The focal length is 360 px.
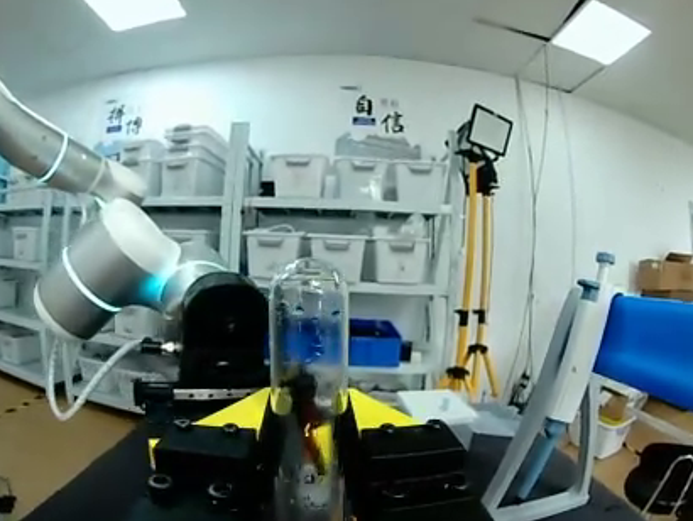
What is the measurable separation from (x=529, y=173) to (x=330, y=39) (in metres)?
1.77

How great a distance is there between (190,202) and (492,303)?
207.4 cm

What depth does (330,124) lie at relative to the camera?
236.9cm

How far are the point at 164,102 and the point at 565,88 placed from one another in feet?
10.99

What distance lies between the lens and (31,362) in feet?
6.23

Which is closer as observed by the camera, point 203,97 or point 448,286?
point 448,286

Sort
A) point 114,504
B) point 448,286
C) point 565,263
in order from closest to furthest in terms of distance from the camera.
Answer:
point 114,504
point 448,286
point 565,263

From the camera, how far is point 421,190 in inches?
72.51

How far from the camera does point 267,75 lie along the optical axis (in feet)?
7.76

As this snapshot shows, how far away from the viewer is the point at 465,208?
75.19 inches

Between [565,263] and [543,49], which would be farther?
[565,263]

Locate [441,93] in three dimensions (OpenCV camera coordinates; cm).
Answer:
(73.8, -124.0, 240.9)

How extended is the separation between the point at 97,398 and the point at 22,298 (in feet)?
4.74

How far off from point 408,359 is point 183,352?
1756mm

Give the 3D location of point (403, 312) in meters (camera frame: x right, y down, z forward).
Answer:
(0.381, 0.342, 2.355)

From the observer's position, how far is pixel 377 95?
94.04 inches

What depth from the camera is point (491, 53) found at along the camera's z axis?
2.17 metres

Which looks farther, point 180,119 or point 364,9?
point 180,119

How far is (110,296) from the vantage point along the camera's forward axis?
1.071 ft

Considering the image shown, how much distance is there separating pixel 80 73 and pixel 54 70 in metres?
0.26

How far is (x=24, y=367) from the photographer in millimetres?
1771

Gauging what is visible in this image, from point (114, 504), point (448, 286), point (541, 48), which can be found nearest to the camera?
point (114, 504)

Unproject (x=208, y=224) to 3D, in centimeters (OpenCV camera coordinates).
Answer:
(-88.1, -23.7, 216.7)
